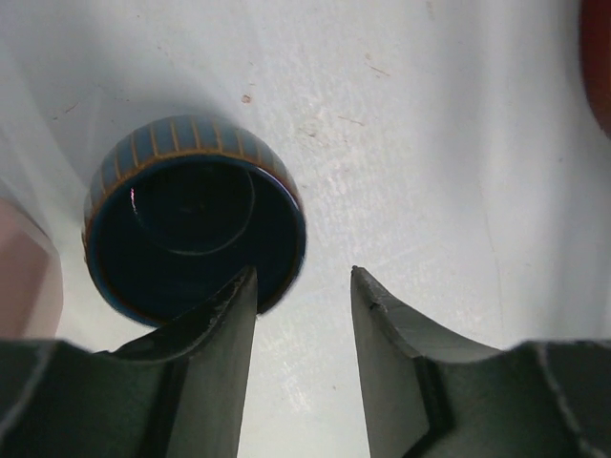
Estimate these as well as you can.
**Question:** I need to know if the surface at x=101, y=233 is closer than 2 inches to the camera. Answer yes or no.
**Answer:** No

**Question:** Does the surface at x=504, y=218 or the surface at x=547, y=291 sit farther from the camera?
**Answer:** The surface at x=547, y=291 lies farther out.

**Question:** Estimate how far from the lens the surface at x=135, y=352 is. Measure in inches.
**Answer:** Estimated at 3 inches.

**Question:** how far between the surface at x=101, y=233 and the surface at x=143, y=175
Measure in inches.
**Answer:** Roughly 1 inch in a straight line.

**Question:** how much further back is the surface at x=54, y=179 compared to the surface at x=108, y=197
Measure in inches.
**Answer:** By about 2 inches.

